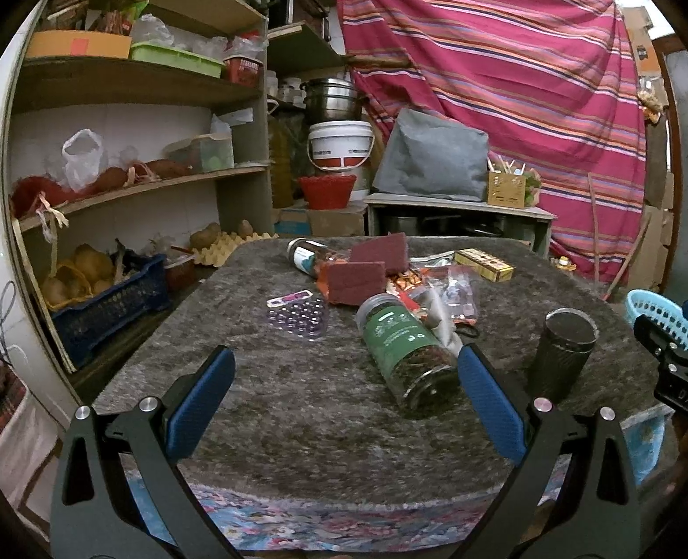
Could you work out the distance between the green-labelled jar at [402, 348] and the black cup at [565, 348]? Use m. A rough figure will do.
0.14 metres.
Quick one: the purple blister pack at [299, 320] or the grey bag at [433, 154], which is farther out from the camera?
The grey bag.
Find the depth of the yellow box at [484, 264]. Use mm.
446 millimetres.
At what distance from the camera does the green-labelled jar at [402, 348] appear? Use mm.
209 millimetres.
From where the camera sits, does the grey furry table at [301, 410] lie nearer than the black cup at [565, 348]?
No.
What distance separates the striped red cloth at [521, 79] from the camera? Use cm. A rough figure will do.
86 centimetres.
